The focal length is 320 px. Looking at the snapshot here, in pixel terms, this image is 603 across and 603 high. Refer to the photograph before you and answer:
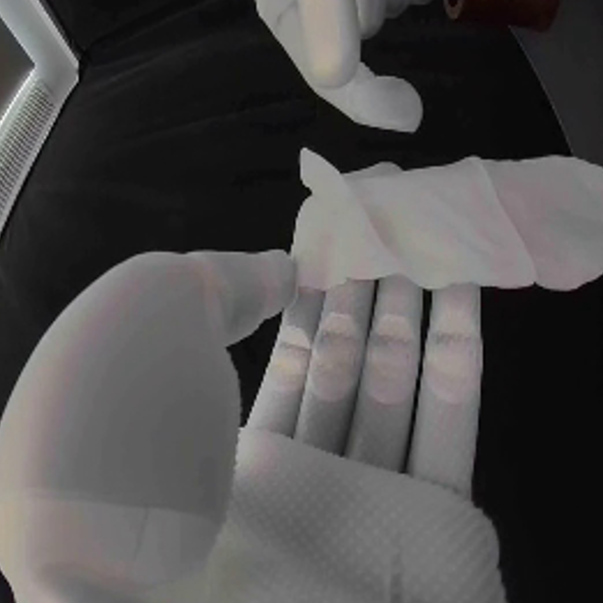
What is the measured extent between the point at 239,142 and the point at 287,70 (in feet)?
0.71

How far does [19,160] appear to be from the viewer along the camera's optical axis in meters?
0.93

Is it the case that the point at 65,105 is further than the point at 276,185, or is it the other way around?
the point at 65,105

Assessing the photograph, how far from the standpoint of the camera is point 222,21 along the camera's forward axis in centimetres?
90.9

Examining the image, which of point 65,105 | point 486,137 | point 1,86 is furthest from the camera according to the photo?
point 65,105

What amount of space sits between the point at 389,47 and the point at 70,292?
38.79 inches

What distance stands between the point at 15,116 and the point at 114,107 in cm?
51.6

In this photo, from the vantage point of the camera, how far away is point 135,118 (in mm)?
865

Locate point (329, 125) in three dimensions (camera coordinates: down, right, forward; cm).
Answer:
(-30.6, 7.0, 66.4)

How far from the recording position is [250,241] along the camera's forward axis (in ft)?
2.07

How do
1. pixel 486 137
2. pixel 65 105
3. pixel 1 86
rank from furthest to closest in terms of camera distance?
pixel 65 105 > pixel 1 86 > pixel 486 137

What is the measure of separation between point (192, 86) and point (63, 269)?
597 mm

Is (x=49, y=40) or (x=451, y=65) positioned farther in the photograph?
(x=49, y=40)

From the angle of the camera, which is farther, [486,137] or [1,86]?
[1,86]

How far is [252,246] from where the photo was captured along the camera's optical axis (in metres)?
0.63

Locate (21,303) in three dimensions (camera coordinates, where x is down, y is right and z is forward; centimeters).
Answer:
(1.4, -89.4, 75.7)

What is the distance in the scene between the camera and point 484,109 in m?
0.57

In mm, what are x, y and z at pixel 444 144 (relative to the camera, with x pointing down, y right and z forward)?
(-237, 289, 572)

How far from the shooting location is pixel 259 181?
0.67 meters

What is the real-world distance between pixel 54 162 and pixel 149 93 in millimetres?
482

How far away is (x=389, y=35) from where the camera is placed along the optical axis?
0.69 m

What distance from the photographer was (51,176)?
36.10 inches

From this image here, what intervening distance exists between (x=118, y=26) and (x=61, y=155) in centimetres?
52.8
